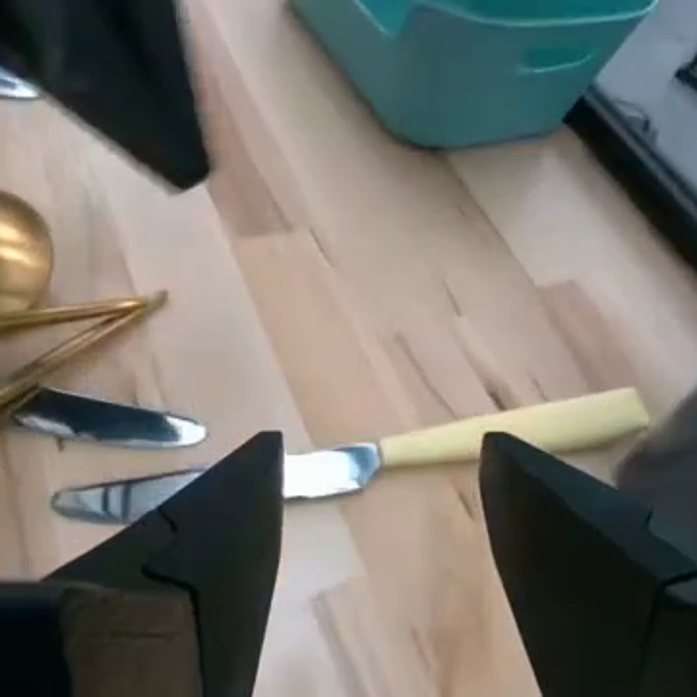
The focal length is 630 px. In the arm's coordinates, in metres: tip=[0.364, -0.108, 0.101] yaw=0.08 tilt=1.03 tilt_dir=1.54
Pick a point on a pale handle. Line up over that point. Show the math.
Pale handle: at (585, 423)
Where the gripper would land: (303, 619)
Gap right in the picture ≈ 0.113 m
Gap up in the picture ≈ 0.079 m
Picture right, in the arm's axes = (cos(yaw), sin(yaw)) = (cos(0.08), sin(0.08)) = (0.997, 0.080)
Picture up, in the arm's axes = (-sin(yaw), cos(yaw)) = (-0.080, 0.997)
Move = gap right × picture right + gap up × picture up = 0.113 × (0.997, 0.080) + 0.079 × (-0.080, 0.997) = (0.106, 0.088) m
Target = tip + move = (0.364, -0.108) + (0.106, 0.088) = (0.470, -0.020) m
Length of the move = √(0.106² + 0.088²) = 0.138 m
Already lined up (within 0.02 m)? 0.138 ≥ 0.02, so no
